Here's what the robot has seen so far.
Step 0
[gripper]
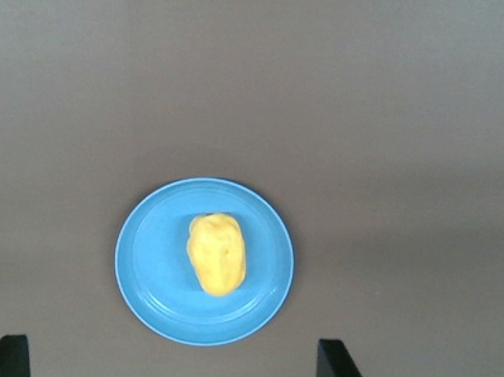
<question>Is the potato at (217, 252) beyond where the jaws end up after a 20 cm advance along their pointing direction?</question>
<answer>Yep.</answer>
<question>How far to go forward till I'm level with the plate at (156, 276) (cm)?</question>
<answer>The plate at (156, 276) is 39.0 cm ahead.</answer>
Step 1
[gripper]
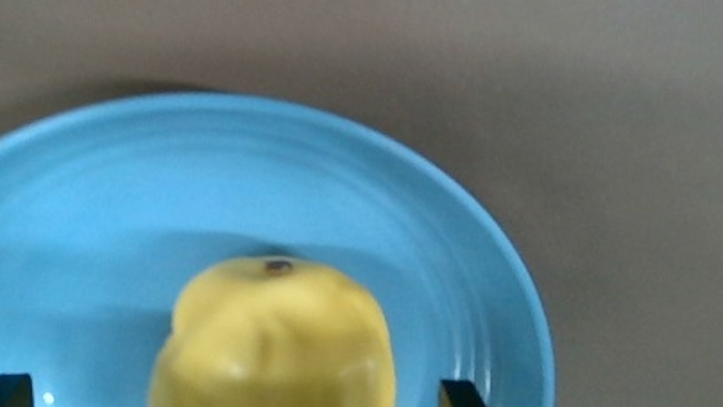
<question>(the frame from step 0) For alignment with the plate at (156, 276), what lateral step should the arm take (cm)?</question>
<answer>4.7 cm to the left to line up with the plate at (156, 276).</answer>
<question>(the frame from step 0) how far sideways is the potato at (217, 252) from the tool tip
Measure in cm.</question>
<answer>Estimate: 2.2 cm to the right.</answer>
